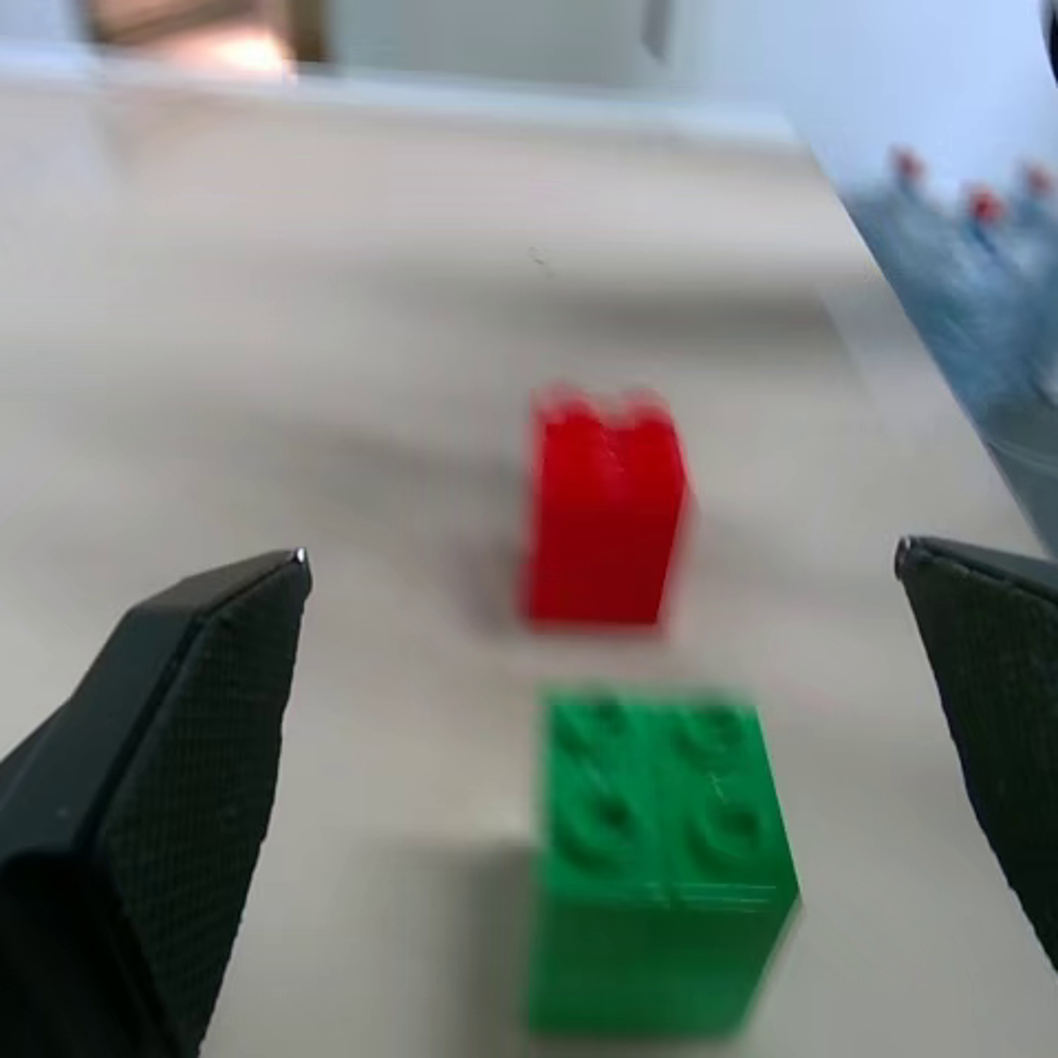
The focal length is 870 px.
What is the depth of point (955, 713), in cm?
9.1
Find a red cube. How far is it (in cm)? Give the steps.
Position in the image: (609, 468)
Endpoints: (598, 623), (613, 412)
Size in the image = √((613 - 598)² + (623 - 412)²) = 212 px
Physical size ≈ 4.5 cm
Distance from the camera = focal length × physical size / size in the image = 870 × 4.5 / 212 = 18.5 cm
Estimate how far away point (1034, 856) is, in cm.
7.6
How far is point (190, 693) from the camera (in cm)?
6.9
